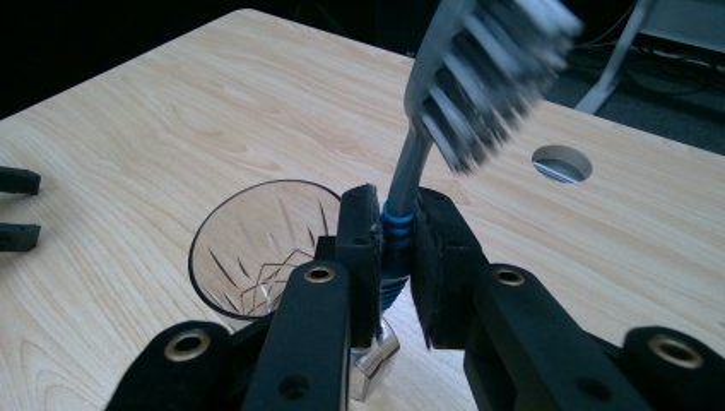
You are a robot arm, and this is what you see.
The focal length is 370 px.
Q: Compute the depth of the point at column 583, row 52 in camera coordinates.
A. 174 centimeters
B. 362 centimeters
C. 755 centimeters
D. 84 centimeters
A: A
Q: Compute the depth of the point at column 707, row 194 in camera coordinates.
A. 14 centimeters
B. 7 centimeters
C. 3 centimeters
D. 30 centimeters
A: D
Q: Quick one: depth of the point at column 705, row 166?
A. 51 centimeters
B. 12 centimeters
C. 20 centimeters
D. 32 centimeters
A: D
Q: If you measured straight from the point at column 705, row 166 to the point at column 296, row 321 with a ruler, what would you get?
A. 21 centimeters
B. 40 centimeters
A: B
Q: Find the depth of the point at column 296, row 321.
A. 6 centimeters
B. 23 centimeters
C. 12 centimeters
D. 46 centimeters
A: A
